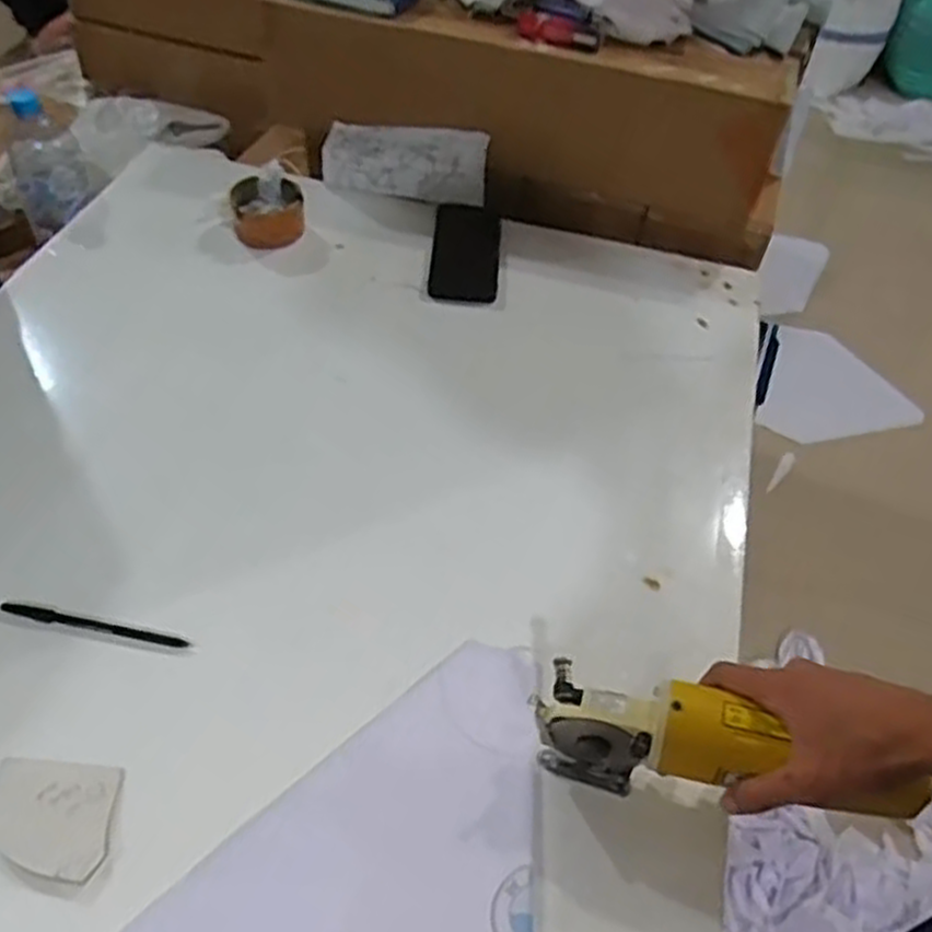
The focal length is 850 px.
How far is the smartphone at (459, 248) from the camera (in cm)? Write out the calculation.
Edges: (464, 205), (465, 303)
True size across the view ≈ 11.5 cm
Size in pixels = √((465 - 464)² + (303 - 205)²) = 98 px
Distance = focal length · true size / size in pixels = 850 · 11.5 / 98 = 99.7 cm
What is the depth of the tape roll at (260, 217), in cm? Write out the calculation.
Edges: (231, 210), (304, 210)
True size across the view ≈ 8.5 cm
Size in pixels = 304 - 231 = 73 px
Distance = focal length · true size / size in pixels = 850 · 8.5 / 73 = 99.0 cm
